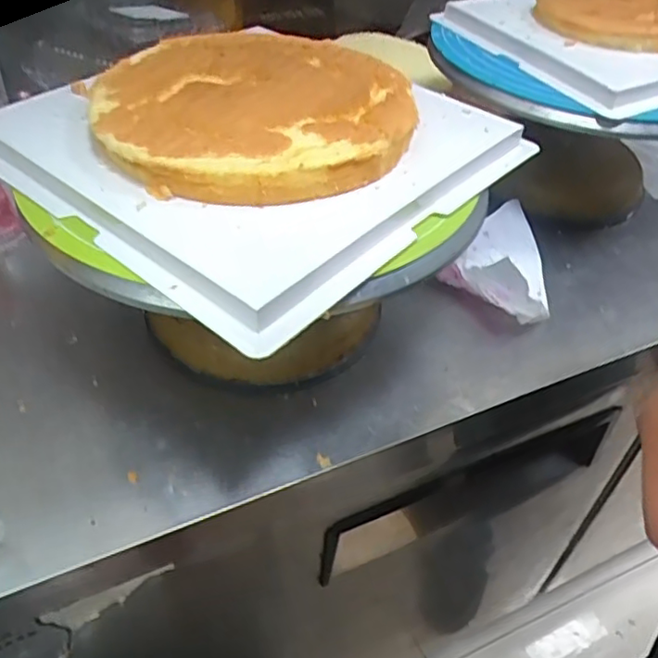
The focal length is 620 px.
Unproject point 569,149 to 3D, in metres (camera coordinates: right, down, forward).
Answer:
(0.239, -0.178, 0.618)

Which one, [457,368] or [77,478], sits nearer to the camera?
[77,478]

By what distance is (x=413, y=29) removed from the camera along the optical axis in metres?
0.874

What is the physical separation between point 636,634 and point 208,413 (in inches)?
41.31

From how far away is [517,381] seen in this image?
1.522ft

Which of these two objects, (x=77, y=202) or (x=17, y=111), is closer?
(x=77, y=202)

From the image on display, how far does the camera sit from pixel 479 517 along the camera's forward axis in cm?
64.4

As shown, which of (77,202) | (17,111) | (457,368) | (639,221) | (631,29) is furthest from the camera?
(639,221)

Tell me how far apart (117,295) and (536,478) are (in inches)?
19.43

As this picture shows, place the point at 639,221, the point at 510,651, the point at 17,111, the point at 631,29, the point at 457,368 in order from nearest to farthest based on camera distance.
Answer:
the point at 17,111, the point at 457,368, the point at 631,29, the point at 639,221, the point at 510,651

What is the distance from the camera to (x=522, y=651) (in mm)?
1078

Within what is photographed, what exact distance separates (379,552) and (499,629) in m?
0.663

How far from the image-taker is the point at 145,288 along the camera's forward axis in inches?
12.23

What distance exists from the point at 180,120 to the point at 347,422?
0.722 feet

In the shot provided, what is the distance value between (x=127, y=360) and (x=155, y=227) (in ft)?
0.502

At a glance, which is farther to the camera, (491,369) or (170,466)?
(491,369)

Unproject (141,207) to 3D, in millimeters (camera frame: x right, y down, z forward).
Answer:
(-98, -64, 325)

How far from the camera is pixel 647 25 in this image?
0.523 m

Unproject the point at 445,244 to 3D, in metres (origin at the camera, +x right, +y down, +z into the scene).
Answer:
(0.065, -0.047, 0.346)

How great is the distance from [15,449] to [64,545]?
0.264 feet

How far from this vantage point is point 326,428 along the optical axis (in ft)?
1.387

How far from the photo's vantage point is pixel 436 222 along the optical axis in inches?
14.14

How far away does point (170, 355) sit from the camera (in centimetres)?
45.0
